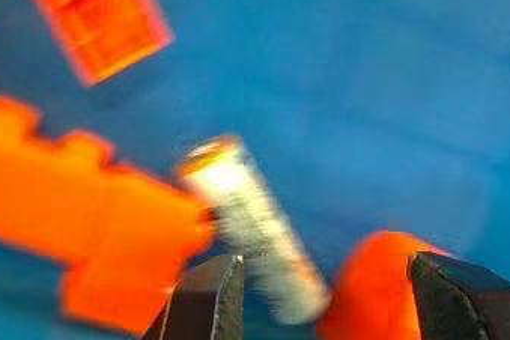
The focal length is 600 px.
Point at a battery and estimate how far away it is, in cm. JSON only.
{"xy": [218, 170], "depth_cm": 12.6}
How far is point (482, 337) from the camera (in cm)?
7.1
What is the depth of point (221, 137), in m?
0.131
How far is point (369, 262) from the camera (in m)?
0.146
